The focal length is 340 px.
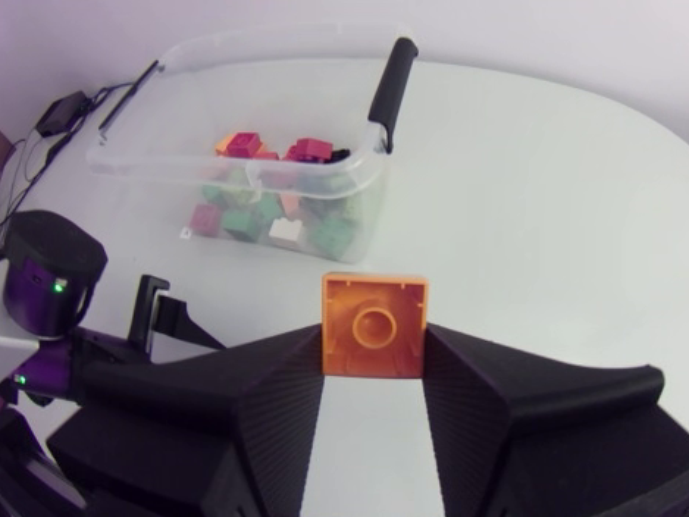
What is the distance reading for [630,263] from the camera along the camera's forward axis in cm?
28.1

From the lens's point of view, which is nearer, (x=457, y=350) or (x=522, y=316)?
(x=457, y=350)

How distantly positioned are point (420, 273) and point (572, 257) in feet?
0.561

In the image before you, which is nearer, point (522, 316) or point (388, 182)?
point (522, 316)

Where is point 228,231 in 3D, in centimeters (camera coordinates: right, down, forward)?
(-12.5, -2.8, 34.4)

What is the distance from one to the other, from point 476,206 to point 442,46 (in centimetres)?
31.2

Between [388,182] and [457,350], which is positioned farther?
[388,182]

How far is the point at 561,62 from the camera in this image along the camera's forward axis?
395 millimetres

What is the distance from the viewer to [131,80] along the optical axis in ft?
2.109

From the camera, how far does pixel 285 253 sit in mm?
359

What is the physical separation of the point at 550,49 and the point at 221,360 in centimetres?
59.3

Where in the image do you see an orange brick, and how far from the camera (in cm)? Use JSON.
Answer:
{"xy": [373, 322], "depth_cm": 10.0}

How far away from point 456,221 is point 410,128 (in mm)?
151

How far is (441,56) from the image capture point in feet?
1.548

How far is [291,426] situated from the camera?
0.072 m

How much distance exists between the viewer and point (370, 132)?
17.8cm

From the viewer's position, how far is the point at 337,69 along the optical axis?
0.292m

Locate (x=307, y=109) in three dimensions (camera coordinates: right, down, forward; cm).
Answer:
(-4.4, -16.5, 34.6)
